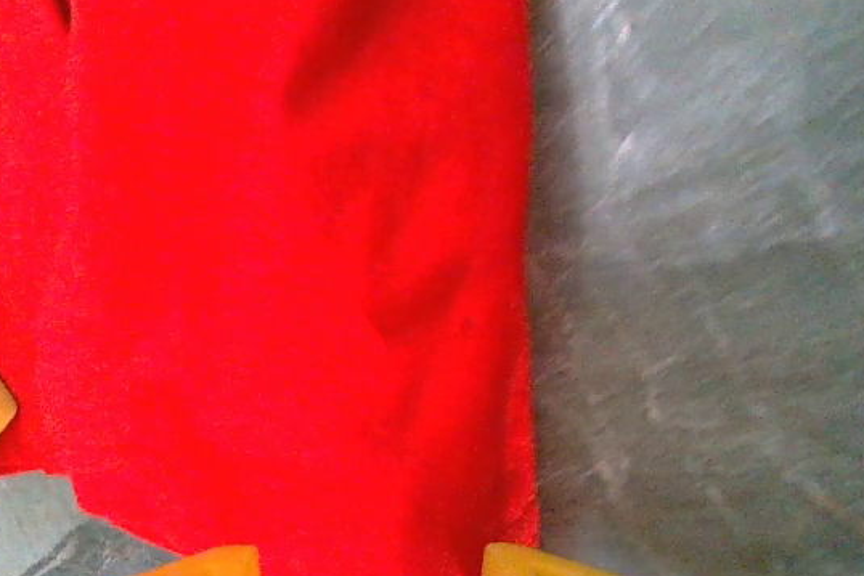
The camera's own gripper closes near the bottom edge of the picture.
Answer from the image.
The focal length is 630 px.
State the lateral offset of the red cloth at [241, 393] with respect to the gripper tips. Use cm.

left: 2.5 centimeters

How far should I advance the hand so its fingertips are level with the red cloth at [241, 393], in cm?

about 3.8 centimeters

